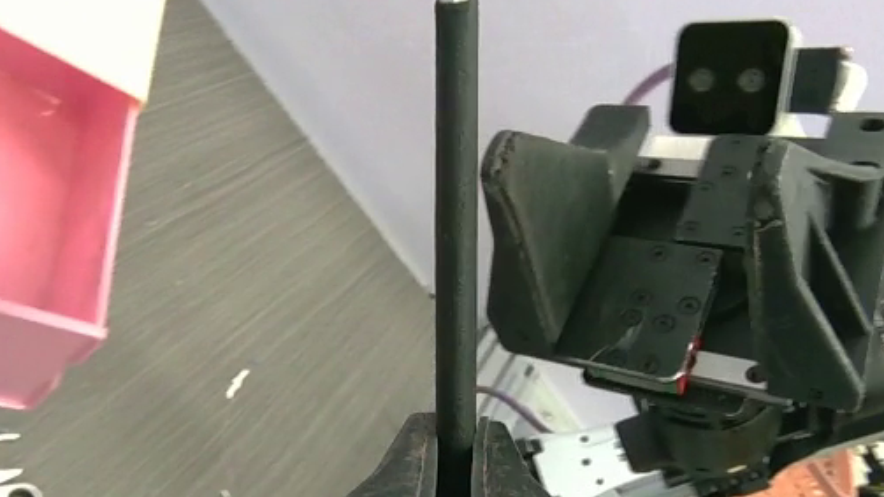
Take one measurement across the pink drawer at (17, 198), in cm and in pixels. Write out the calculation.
True size ~ 14.3 cm
Opposite edges: (17, 39), (17, 406)
Size in pixels = 406 - 39 = 367 px
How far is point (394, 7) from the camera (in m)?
0.682
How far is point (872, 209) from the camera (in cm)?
18.8
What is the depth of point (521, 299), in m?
0.193
